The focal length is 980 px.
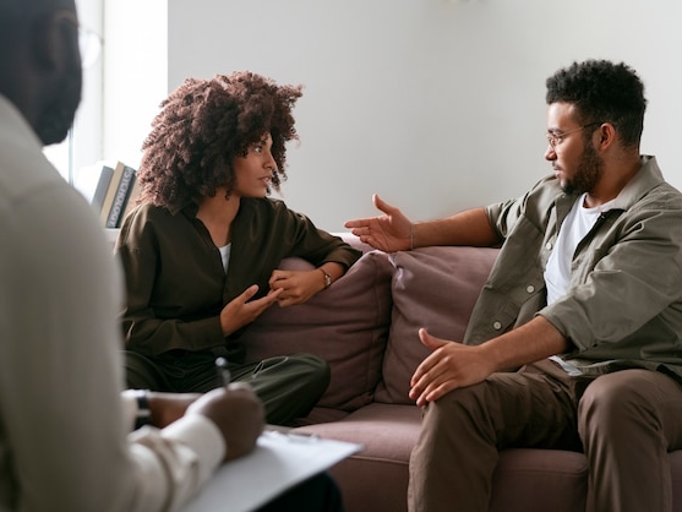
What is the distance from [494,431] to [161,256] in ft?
3.21

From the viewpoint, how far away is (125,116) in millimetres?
3688

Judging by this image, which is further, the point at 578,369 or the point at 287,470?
the point at 578,369

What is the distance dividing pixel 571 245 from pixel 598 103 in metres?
0.36

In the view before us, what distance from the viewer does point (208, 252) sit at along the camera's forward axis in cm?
255

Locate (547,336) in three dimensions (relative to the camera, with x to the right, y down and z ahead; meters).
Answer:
(0.44, 0.17, 2.08)

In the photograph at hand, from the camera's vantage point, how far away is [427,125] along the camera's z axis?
11.0 ft

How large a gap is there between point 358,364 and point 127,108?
1573 millimetres

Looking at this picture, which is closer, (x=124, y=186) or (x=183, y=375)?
(x=183, y=375)

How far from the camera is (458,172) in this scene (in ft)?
11.0

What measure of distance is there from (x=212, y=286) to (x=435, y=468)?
0.86 metres

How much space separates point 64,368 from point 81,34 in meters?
0.38

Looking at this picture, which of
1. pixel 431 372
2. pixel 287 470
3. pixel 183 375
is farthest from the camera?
pixel 183 375

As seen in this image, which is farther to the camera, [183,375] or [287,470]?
[183,375]

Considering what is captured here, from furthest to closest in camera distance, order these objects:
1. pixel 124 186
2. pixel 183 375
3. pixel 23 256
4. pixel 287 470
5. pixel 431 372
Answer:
pixel 124 186
pixel 183 375
pixel 431 372
pixel 287 470
pixel 23 256

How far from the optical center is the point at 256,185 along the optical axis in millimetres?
2602

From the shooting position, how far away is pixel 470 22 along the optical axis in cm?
333

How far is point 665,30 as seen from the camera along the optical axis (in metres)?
3.11

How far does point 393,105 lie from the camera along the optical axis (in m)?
3.38

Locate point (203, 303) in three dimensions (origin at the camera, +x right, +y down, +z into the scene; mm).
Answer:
(-354, 122, 2532)

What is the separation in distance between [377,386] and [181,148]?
0.83 metres

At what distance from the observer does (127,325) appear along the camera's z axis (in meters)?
2.46

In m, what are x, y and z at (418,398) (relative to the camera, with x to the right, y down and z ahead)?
(0.16, 0.30, 2.06)
